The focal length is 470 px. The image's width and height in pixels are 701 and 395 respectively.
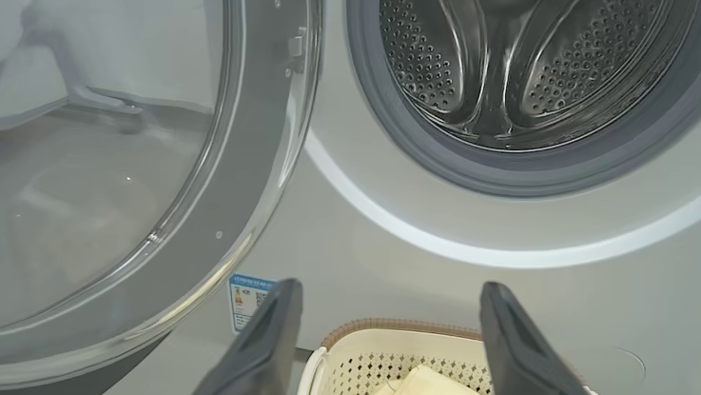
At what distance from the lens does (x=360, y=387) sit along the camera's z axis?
53.6 centimetres

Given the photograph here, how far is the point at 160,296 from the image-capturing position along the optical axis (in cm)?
24.9

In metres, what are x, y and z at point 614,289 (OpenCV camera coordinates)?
(0.270, 0.095, 0.455)

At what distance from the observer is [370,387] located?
53.9 centimetres

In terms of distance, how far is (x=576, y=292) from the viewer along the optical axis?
0.467 m

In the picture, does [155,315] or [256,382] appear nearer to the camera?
[256,382]

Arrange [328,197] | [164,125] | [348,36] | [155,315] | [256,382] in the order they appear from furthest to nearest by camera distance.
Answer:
[328,197]
[348,36]
[164,125]
[155,315]
[256,382]

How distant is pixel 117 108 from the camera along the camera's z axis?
0.249m

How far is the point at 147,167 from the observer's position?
11.13 inches

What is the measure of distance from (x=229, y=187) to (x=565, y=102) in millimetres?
325

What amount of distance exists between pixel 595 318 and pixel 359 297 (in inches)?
10.24

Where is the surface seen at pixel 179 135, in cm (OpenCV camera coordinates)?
(-10.3, -3.6, 29.4)

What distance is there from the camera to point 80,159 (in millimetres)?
241

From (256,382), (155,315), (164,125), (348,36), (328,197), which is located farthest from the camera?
(328,197)

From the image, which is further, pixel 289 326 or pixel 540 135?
pixel 540 135

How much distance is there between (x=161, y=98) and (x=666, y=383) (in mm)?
592

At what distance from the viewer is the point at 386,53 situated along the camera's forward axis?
415 mm

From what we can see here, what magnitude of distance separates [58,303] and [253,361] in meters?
0.210

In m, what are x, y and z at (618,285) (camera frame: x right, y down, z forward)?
(0.272, 0.089, 0.452)

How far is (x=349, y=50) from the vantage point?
412 millimetres

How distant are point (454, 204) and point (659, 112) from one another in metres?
0.197

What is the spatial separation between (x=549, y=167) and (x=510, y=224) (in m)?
0.070

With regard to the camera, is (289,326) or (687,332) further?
(687,332)
